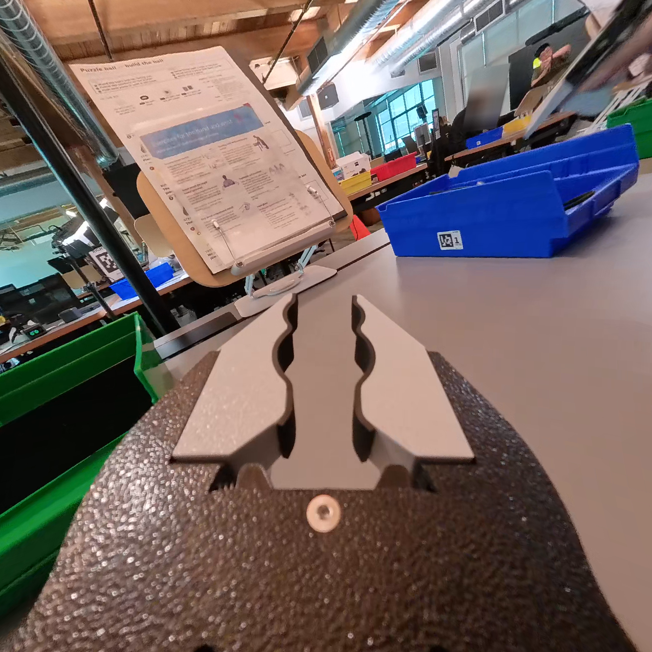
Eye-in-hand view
Please report the distance between the lens and the point at (x=221, y=43). (in centimeters) 434.8 cm
The point at (x=150, y=247) or the point at (x=192, y=393), which one's closer? the point at (x=192, y=393)
What is the depth value of the point at (x=340, y=214), in centimeters? 53.9 cm
At what distance from the camera does the point at (x=63, y=7) appear, in centimeters? 278.8 cm
Need the closer of the point at (x=458, y=568) and the point at (x=621, y=101) to the camera. the point at (x=458, y=568)
how far between the point at (x=192, y=393) and the point at (x=150, y=247)
(in centimeters) 177.3 cm
